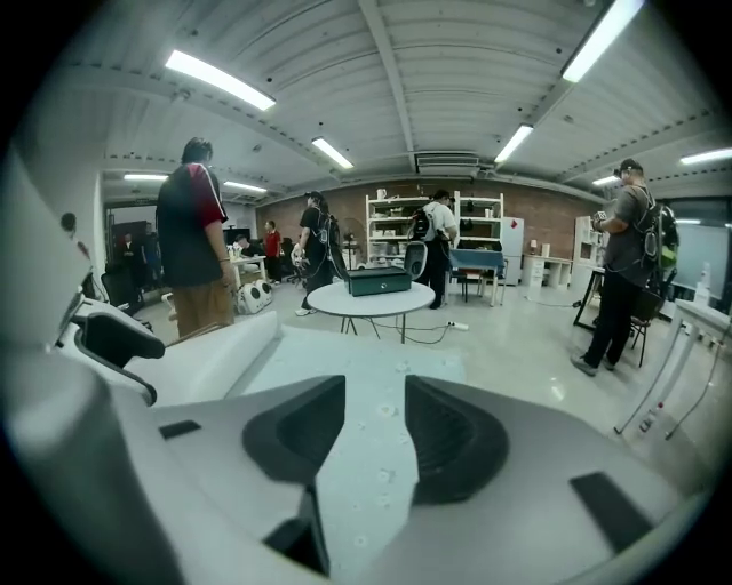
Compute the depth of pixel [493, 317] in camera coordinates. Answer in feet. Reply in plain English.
The camera sees pixel [493, 317] at a depth of 6.3 ft.
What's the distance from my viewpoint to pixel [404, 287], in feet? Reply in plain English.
Measured from the camera, pixel [404, 287] is 2.2 ft away.
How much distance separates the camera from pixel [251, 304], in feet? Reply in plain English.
Pixel [251, 304] lies at roughly 6.8 ft from the camera.
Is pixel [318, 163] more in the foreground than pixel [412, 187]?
Yes
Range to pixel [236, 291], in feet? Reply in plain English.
The distance from the camera to pixel [236, 291] is 7.0 ft.
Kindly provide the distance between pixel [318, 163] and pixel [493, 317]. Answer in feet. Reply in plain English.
The segment joining pixel [318, 163] and pixel [493, 317] has a length of 14.2 ft.
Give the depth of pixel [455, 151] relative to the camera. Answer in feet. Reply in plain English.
Pixel [455, 151] appears at a camera distance of 8.6 ft.
